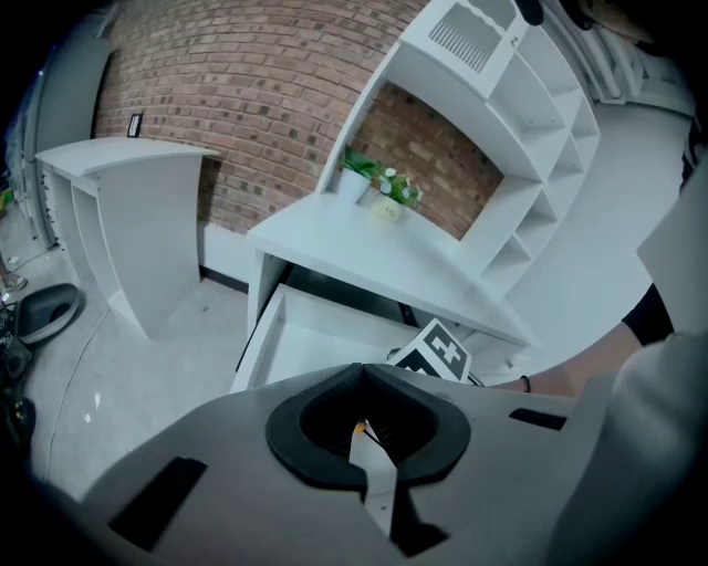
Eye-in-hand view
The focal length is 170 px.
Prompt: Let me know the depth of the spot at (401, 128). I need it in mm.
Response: 545 millimeters

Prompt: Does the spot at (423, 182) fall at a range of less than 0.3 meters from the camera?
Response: no

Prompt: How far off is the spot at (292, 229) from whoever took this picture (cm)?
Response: 19 centimeters

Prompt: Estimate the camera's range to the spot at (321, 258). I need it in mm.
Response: 168 millimeters

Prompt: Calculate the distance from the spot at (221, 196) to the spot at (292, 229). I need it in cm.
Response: 84 centimeters

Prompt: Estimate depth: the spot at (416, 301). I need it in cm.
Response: 20 centimeters

